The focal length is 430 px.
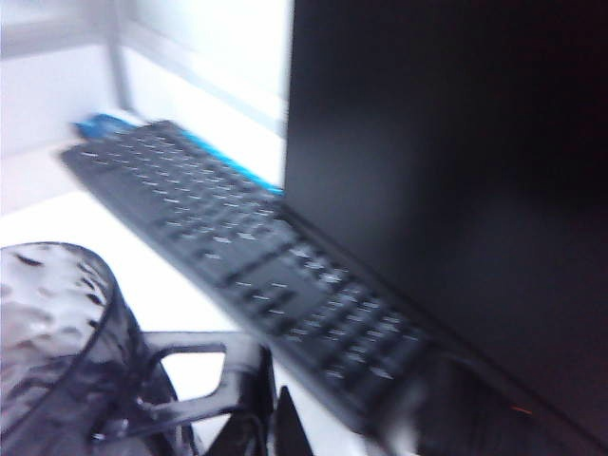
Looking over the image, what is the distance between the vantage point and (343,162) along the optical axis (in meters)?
0.239

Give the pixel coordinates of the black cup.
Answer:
[52,356]

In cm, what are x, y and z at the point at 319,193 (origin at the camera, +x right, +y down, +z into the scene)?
(0.6, -2.1, 26.6)

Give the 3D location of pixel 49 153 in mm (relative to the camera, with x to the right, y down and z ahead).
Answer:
(-324, -91, 542)

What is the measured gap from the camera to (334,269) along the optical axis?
355 mm

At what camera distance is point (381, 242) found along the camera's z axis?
24.3 centimetres

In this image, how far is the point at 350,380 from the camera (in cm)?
27.8

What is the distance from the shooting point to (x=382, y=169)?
22.0 centimetres

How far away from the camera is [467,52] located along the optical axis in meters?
0.164

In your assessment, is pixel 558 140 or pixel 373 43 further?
pixel 373 43

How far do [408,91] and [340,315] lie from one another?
18.0 centimetres

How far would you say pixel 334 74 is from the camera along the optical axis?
21.8 centimetres

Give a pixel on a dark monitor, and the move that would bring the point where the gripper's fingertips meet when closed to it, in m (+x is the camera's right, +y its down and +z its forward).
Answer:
(457, 172), offset (0.073, -0.061, 0.092)

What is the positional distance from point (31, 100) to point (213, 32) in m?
0.268

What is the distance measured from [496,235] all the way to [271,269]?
205 mm

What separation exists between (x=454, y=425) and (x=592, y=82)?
0.671 ft

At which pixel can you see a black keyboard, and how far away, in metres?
(246, 275), 0.349 metres

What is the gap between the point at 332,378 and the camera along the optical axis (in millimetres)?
279

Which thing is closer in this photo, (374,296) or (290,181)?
(290,181)

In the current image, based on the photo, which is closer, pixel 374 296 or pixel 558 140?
pixel 558 140
